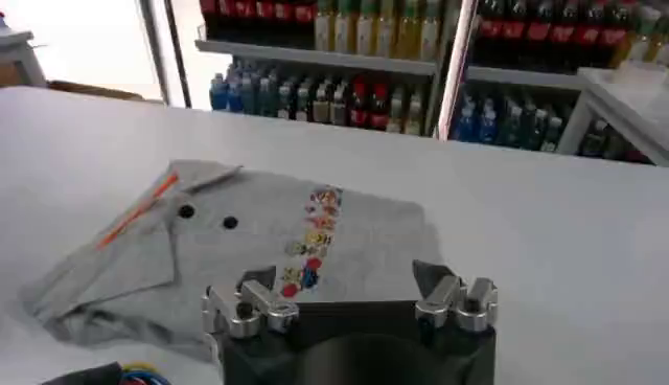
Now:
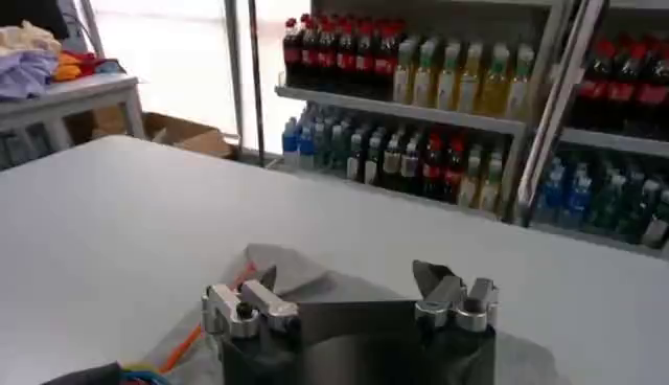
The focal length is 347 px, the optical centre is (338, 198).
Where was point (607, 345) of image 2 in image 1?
[472, 207]
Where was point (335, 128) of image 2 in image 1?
[262, 81]
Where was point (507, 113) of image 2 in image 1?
[421, 55]
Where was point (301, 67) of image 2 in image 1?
[220, 18]
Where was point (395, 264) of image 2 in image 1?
[310, 170]
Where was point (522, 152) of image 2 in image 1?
[436, 91]
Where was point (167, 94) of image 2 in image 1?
[73, 59]
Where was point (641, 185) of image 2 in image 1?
[534, 115]
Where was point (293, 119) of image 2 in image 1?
[219, 76]
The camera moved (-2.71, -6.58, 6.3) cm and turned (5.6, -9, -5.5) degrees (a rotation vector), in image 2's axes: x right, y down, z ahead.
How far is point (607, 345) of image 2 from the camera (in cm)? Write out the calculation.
In image 1: (472, 207)
Lens distortion: small
Without the rotation = (472, 207) rotated by (-5.6, 9, 5.5) degrees = (538, 260)
Parallax in y = 260 - 345 = -85 px
Pixels from centre = 260 - 198 = 62 px
Depth = (focal length * move down - pixels from centre * move ahead) / parallax = (347 * (-6.58) - 62 * 6.3) / (-85) = (-2283.26 - 390.6) / (-85) = -2673.86 / (-85) = 31.5 cm
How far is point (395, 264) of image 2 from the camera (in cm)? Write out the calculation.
In image 1: (310, 170)
Lens distortion: small
Without the rotation = (310, 170) rotated by (-5.6, 9, 5.5) degrees = (366, 204)
Parallax in y = 204 - 264 = -60 px
Pixels from centre = 204 - 198 = 6 px
Depth = (focal length * move down - pixels from centre * move ahead) / parallax = (347 * (-6.58) - 6 * 6.3) / (-60) = (-2283.26 - 37.8) / (-60) = -2321.06 / (-60) = 38.7 cm
